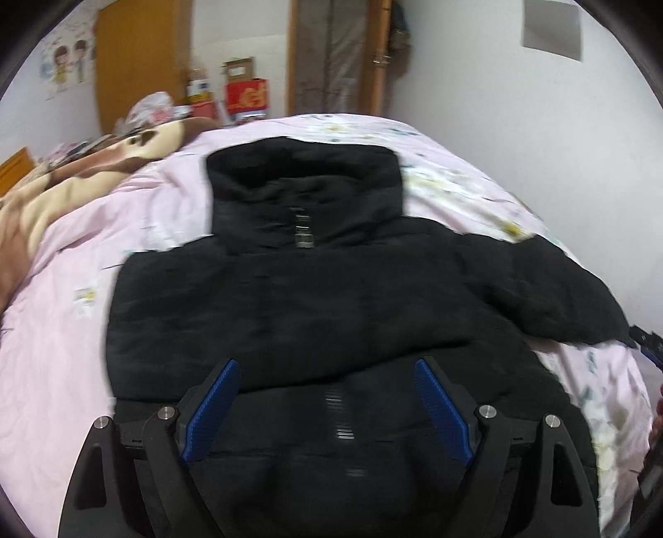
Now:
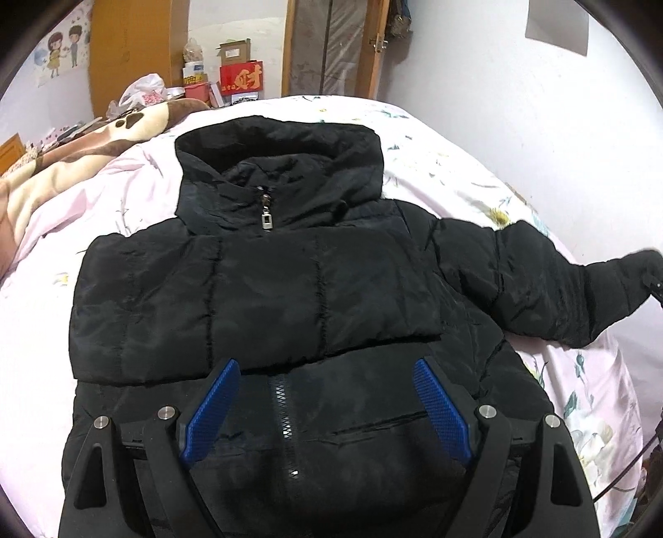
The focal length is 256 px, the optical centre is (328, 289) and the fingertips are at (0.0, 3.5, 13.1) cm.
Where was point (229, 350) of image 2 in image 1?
[286, 363]
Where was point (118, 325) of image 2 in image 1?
[165, 342]
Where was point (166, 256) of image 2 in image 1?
[214, 275]
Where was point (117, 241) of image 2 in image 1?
[157, 259]
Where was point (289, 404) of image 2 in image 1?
[344, 410]
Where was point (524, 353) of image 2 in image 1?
[543, 353]
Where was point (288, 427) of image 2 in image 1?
[341, 433]
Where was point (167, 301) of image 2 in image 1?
[218, 318]
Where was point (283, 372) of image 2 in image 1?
[337, 381]
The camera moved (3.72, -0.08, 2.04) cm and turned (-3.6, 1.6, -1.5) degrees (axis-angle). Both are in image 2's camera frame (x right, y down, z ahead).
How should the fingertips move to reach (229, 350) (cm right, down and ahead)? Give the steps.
In image 1: (286, 363)
Lens distortion: too large to triangulate
Estimated depth ≈ 18.7 cm
Right of the camera ≈ -7.9 cm
Down from the camera ≈ 4.8 cm
From the fingertips = (right, down, depth) - fingertips = (-7.9, 4.8, 18.7) - (0.0, 3.5, 13.1) = (-7.9, 1.3, 5.6) cm
Would closing now pinch that exact spot? no
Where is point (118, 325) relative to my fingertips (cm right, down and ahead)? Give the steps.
In image 1: (165, 342)
Lens distortion: too large to triangulate
Estimated depth ≈ 18.0 cm
Right of the camera ≈ -19.9 cm
Down from the camera ≈ 3.4 cm
From the fingertips = (right, down, depth) - fingertips = (-19.9, 3.4, 18.0) - (0.0, 3.5, 13.1) = (-19.9, -0.1, 4.9) cm
Would closing now pinch that exact spot? no
